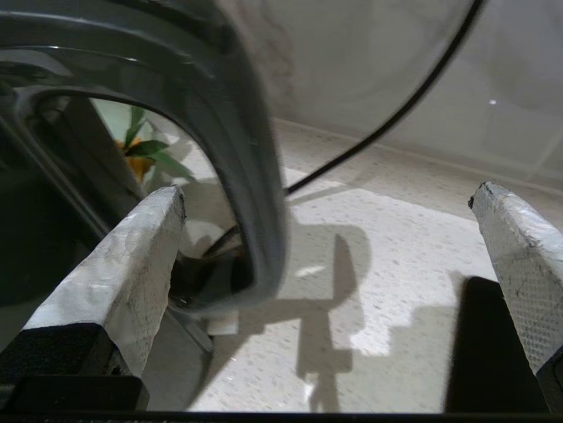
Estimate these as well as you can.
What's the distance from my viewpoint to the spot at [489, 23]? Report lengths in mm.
It's roughly 205 mm from the lens.

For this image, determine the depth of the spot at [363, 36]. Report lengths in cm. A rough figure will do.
23 cm.

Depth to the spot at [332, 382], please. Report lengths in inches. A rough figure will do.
Estimated at 11 in.

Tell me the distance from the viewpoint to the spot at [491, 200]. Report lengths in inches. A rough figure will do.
4 in, roughly.

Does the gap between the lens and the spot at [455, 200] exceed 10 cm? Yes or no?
Yes.

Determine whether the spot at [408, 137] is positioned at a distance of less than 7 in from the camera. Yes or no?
No.

